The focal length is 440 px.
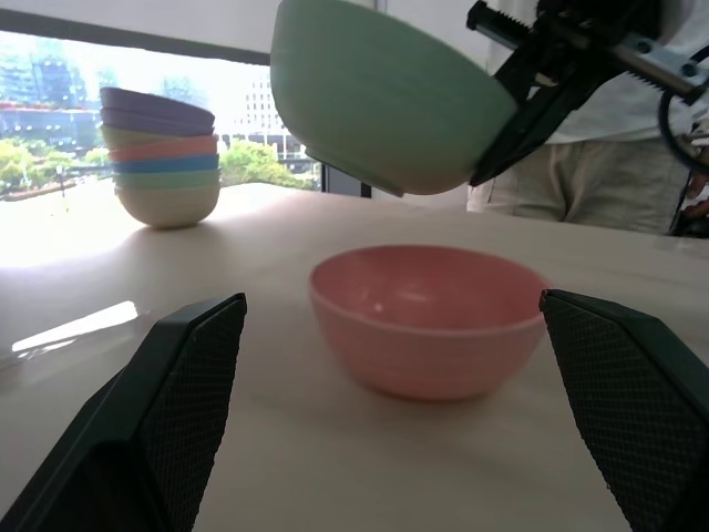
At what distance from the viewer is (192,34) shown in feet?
2.681

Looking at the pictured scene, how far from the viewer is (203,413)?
7.6cm

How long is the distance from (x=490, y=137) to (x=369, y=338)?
0.359 feet

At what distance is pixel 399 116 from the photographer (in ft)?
0.616

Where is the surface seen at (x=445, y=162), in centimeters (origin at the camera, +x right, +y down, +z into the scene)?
(4.3, -5.1, 20.7)

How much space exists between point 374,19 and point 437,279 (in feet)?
0.548

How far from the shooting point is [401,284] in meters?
0.298

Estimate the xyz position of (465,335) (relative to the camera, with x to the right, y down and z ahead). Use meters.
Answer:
(0.046, 0.027, 0.184)

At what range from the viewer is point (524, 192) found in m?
0.884

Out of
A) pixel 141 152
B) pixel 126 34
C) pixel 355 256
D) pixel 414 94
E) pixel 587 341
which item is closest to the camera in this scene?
pixel 587 341

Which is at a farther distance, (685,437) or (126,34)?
(126,34)

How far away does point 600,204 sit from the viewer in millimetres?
870

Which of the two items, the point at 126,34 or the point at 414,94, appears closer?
the point at 414,94

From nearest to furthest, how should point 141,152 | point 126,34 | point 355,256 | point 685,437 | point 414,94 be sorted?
point 685,437, point 414,94, point 355,256, point 141,152, point 126,34

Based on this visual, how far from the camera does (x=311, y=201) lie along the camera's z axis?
751mm

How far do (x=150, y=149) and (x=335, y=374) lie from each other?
38.4cm

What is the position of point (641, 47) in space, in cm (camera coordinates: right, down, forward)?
(12.8, -10.0, 19.5)

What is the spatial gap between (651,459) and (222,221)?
582mm

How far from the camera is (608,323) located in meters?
0.078

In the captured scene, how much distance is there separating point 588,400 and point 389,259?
215 mm

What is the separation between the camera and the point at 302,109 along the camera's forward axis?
20.4 cm

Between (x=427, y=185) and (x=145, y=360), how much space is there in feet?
0.594
